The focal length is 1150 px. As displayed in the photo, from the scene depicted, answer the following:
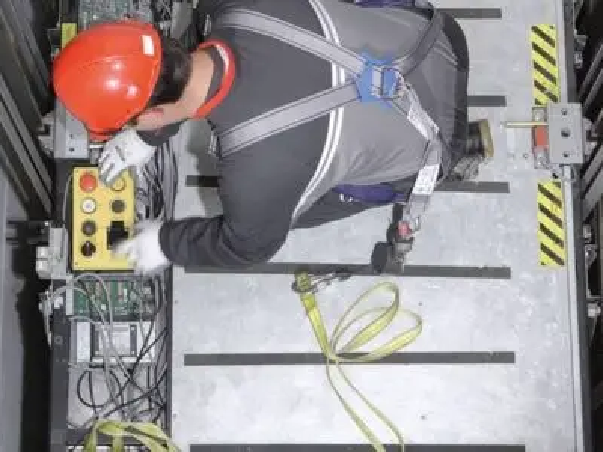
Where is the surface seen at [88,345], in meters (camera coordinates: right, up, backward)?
(-0.82, -0.46, -4.42)

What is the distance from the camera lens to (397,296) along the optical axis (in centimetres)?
432

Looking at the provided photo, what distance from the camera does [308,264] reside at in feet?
14.5

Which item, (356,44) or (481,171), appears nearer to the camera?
(356,44)

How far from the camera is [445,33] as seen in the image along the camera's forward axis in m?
3.99

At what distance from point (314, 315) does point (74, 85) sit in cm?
149

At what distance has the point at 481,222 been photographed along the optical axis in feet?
14.7

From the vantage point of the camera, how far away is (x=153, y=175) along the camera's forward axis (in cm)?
449

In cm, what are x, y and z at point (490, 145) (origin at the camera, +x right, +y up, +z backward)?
(70, 30, -423)

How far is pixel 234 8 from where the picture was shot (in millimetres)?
3401

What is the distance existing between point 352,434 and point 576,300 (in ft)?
3.34

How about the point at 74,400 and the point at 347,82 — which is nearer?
the point at 347,82

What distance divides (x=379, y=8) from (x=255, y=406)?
1552mm

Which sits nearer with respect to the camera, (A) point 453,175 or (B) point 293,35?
(B) point 293,35

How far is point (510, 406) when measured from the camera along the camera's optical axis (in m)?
4.34

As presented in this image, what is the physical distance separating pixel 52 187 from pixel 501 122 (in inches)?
85.3

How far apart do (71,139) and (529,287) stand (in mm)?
1860

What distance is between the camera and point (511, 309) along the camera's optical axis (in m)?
4.42

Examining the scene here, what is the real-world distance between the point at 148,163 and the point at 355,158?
122cm

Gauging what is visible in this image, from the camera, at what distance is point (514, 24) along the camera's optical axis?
470 centimetres

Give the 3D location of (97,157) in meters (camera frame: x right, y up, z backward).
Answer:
(-0.79, 0.26, -4.42)
